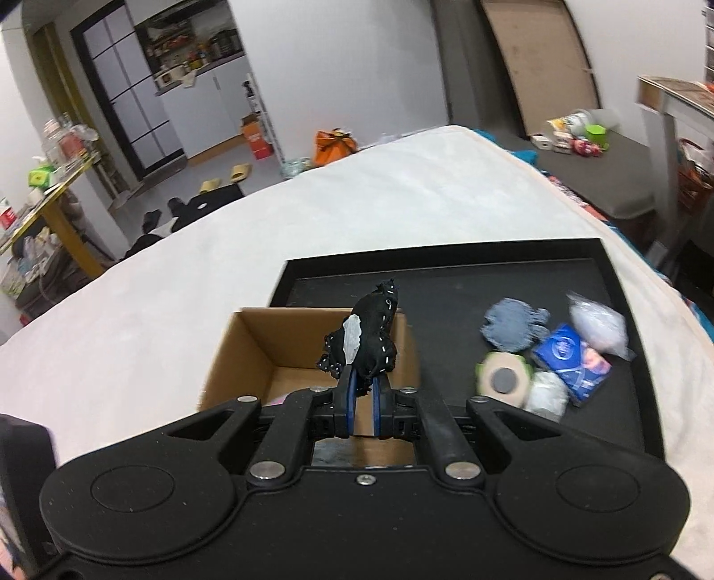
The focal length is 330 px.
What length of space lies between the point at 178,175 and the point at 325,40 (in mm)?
1844

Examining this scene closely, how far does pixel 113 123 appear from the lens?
2.176 metres

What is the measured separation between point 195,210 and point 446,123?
1.369m

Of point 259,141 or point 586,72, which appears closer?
point 586,72

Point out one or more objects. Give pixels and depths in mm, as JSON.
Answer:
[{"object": "blue-grey cloth", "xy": [512, 330], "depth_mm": 306}, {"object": "tape roll", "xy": [501, 379], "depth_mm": 265}, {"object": "blue tissue pack", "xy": [570, 357], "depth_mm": 266}, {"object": "black tray", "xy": [446, 280], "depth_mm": 384}, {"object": "box", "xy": [250, 352], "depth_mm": 300}]

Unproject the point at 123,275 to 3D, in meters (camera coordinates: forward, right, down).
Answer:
(0.608, -0.550, -0.040)

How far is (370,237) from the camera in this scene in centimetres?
48.5

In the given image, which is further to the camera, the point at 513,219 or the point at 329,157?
the point at 329,157

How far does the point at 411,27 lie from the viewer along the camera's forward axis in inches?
47.60

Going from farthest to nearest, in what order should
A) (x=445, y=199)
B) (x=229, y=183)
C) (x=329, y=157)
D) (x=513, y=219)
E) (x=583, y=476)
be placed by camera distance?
(x=229, y=183)
(x=329, y=157)
(x=445, y=199)
(x=513, y=219)
(x=583, y=476)

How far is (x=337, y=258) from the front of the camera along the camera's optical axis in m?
0.412

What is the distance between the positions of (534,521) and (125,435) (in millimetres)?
488

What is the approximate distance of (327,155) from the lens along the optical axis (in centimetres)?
140.3

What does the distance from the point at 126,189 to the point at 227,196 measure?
2.293 m

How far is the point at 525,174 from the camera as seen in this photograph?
492 millimetres

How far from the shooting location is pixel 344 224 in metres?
0.521

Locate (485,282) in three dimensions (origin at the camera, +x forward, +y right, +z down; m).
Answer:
(0.369, 0.139, -0.013)

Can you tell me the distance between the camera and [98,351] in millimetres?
462
